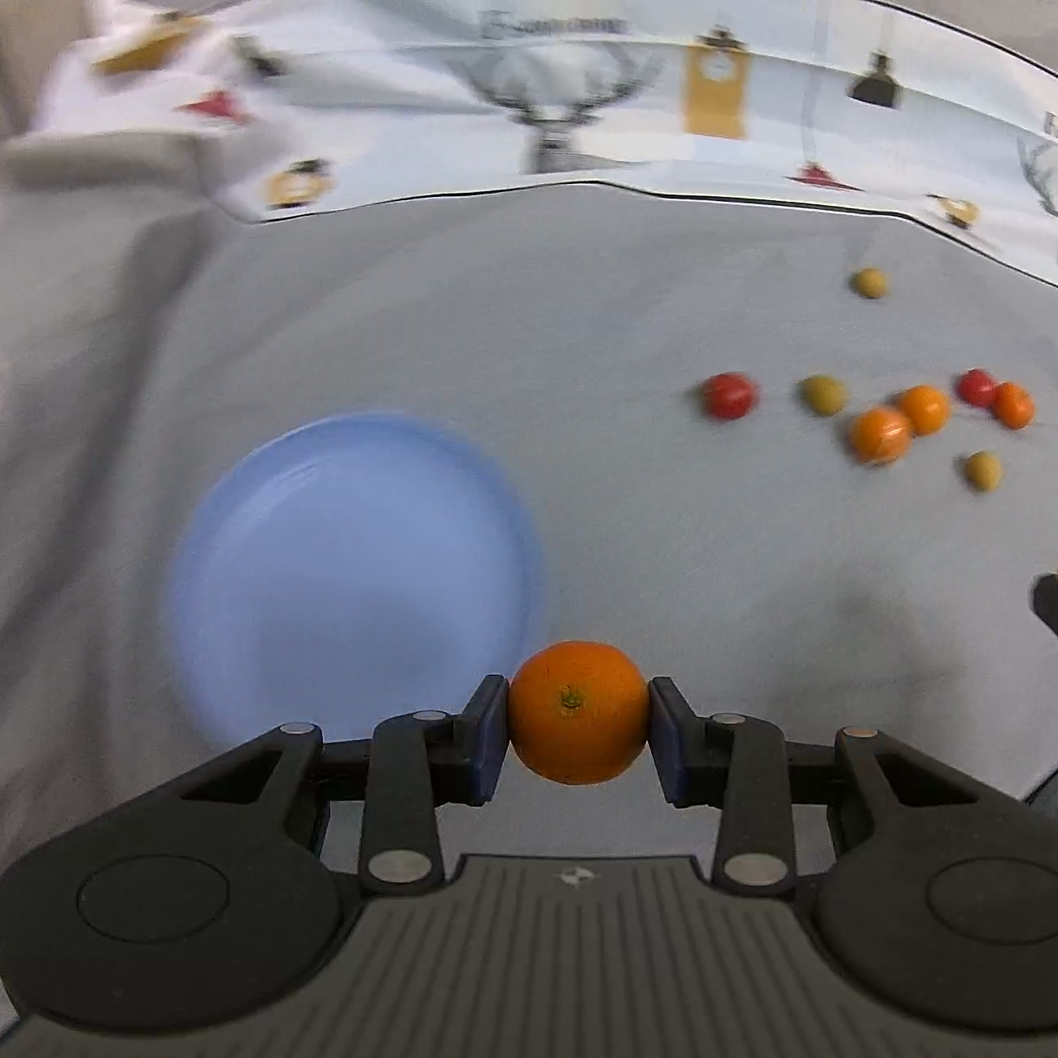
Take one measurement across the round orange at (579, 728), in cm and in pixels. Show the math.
Physical span ≈ 3.3 cm
Opposite edges: (579, 640), (579, 784)
Apparent span = 784 - 640 = 144 px
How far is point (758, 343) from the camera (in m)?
0.39
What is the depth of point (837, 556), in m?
0.33
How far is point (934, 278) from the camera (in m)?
0.43
